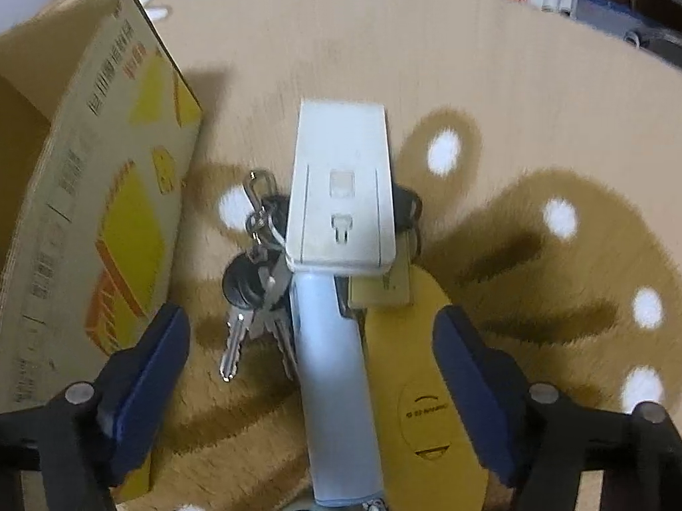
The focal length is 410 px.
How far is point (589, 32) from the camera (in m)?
0.256
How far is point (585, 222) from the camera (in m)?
0.180
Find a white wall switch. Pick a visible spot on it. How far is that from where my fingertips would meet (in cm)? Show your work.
Where the fingertips would meet: at (313, 316), depth ≈ 12.9 cm
White wall switch: at (340, 222), depth ≈ 18.2 cm
Forward = object depth − fingertip depth = 18.2 − 12.9 = 5.3 cm
Right of the fingertips ≈ 1.2 cm
Down from the fingertips ≈ -2.8 cm
Straight-line distance = √(forward² + right² + down²) = √(5.3² + 1.2² + (-2.8)²) = 6.1 cm
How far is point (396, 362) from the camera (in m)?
0.170
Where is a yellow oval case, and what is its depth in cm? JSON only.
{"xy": [436, 480], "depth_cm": 14.0}
